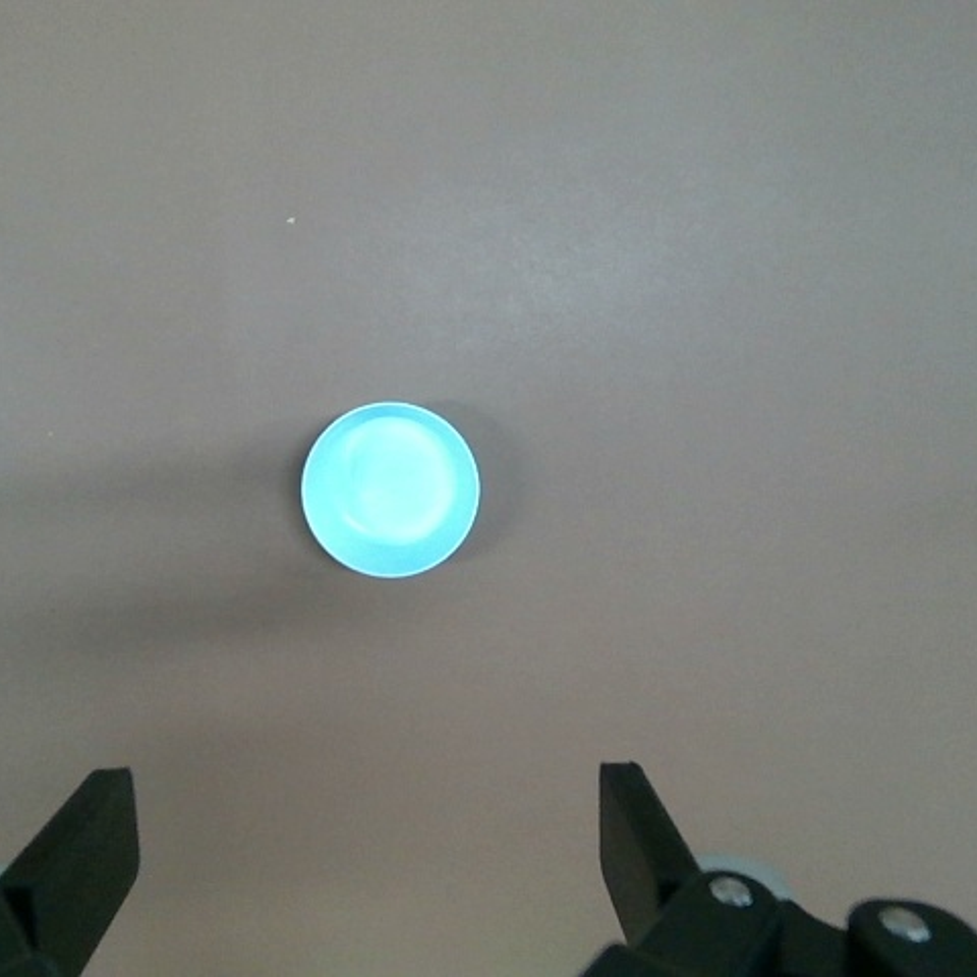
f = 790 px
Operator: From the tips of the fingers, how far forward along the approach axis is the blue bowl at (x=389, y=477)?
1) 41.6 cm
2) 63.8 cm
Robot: 1) 41.6 cm
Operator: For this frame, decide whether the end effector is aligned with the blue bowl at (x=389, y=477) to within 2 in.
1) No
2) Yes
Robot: 2) Yes
